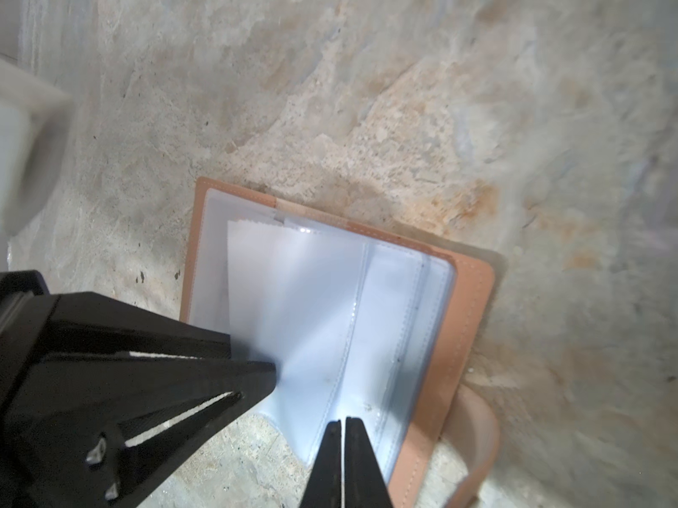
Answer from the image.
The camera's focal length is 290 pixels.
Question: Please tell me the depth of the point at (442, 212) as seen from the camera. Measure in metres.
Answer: 0.106 m

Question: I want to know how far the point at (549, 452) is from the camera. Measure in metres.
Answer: 0.086 m

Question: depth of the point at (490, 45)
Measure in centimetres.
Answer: 9.9 cm

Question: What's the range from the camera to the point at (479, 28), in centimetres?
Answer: 10.1 cm

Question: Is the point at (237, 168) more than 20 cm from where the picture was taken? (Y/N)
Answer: N

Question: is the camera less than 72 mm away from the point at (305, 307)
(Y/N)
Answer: N

